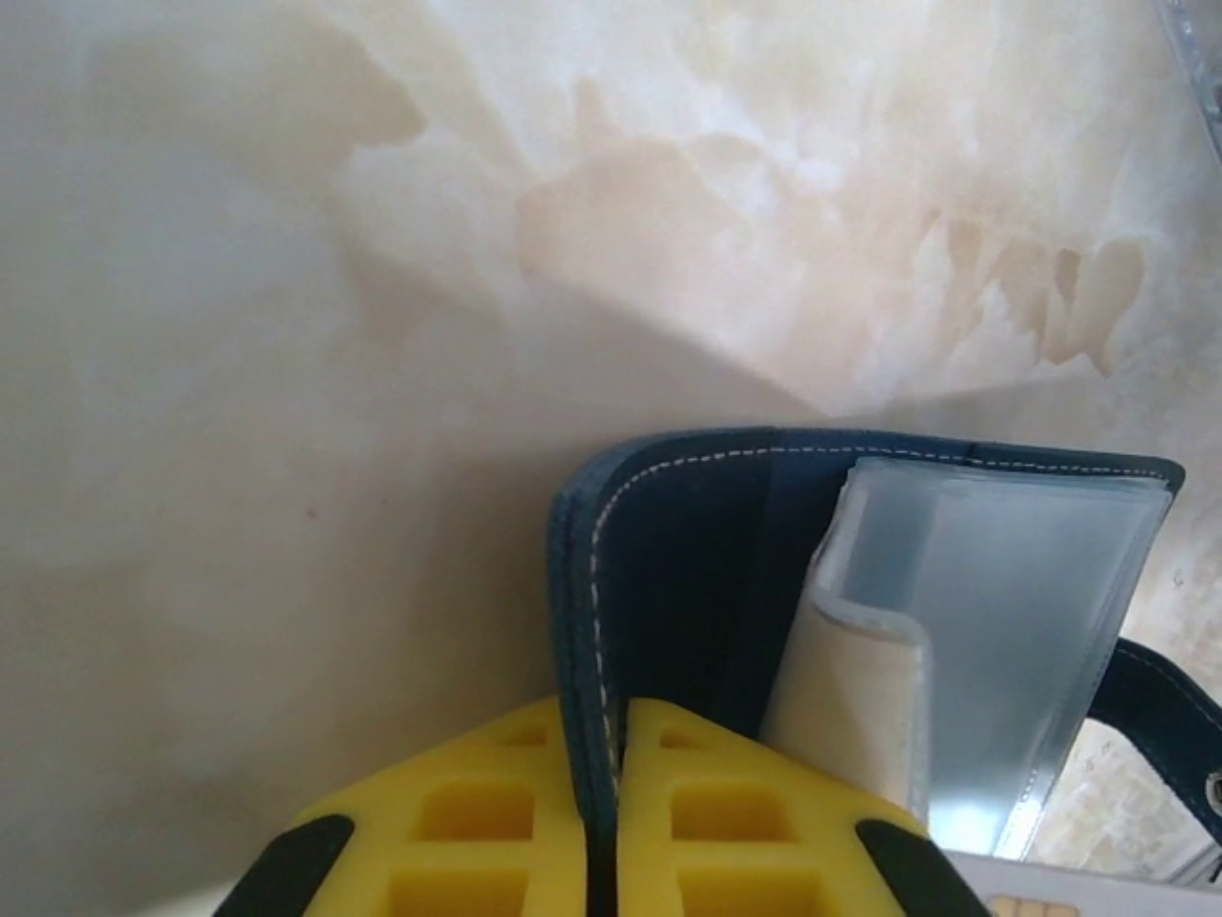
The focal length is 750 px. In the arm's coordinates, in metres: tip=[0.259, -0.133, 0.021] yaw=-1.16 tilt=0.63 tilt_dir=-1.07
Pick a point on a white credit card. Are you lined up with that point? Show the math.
White credit card: at (1016, 889)
Where the gripper would land, going straight down: (560, 695)
Gap right in the picture: about 0.026 m
Gap up in the picture: about -0.005 m
Picture right, in the arm's axes = (cos(yaw), sin(yaw)) = (cos(-1.16), sin(-1.16)) = (0.399, -0.917)
Picture up, in the arm's axes = (-sin(yaw), cos(yaw)) = (0.917, 0.399)
Move = gap right * picture right + gap up * picture up = 0.026 * (0.399, -0.917) + (-0.005) * (0.917, 0.399) = (0.006, -0.026) m
Target = tip + move = (0.259, -0.133) + (0.006, -0.026) = (0.265, -0.159) m
Length of the move = sqrt(0.006^2 + (-0.026)^2) = 0.027 m
Lined up (within 0.02 m)? 0.027 >= 0.02, so no
